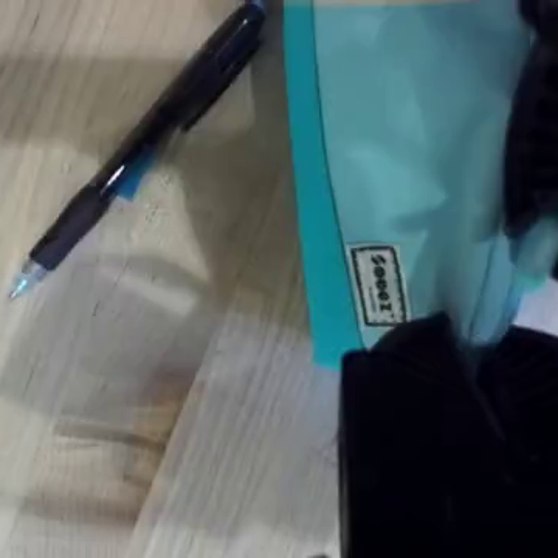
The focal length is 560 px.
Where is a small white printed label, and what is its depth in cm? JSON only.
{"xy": [378, 278], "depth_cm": 19.3}
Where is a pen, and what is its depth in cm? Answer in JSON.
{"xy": [219, 61], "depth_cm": 21.5}
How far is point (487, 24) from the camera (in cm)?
16.1
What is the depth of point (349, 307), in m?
0.200
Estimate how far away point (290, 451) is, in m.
0.262
